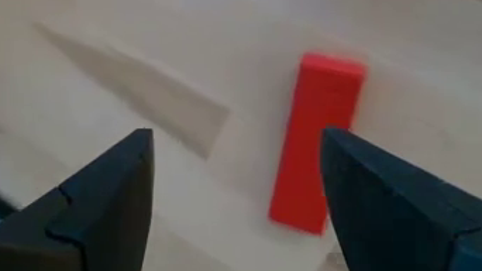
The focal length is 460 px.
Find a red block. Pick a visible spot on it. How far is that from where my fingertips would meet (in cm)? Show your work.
Where the fingertips would meet: pixel (243, 145), depth ≈ 10.9 cm
Red block: pixel (329, 78), depth ≈ 17.7 cm
Ahead = object depth - fingertip depth = 17.7 - 10.9 = 6.8 cm
Right of the fingertips ≈ 3.9 cm
Down from the fingertips ≈ -1.4 cm
Total distance = sqrt(ahead^2 + right^2 + down^2) = sqrt(6.8^2 + 3.9^2 + (-1.4)^2) = 8.0 cm
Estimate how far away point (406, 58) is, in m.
0.18
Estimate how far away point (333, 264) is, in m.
0.21
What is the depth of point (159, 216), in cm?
24.7
